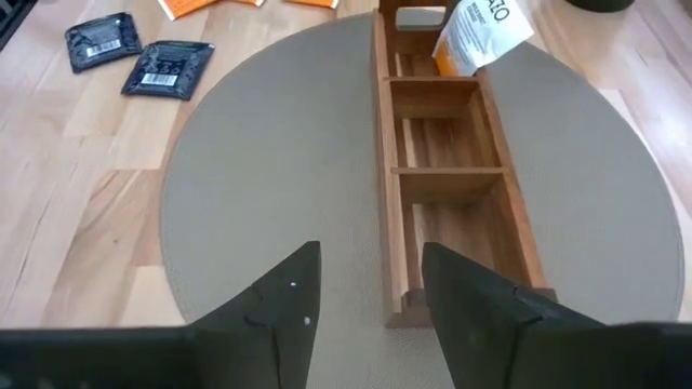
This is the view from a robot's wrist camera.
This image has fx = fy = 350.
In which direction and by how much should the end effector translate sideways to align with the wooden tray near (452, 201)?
right: 64 millimeters

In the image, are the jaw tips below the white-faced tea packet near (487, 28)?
yes

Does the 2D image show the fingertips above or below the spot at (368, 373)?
above

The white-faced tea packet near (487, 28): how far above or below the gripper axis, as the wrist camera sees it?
up: 80 millimeters

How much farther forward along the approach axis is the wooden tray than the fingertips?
127 millimeters

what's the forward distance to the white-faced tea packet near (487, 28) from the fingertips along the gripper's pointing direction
172 millimeters

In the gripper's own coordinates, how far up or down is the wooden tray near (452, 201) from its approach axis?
down: 31 millimeters

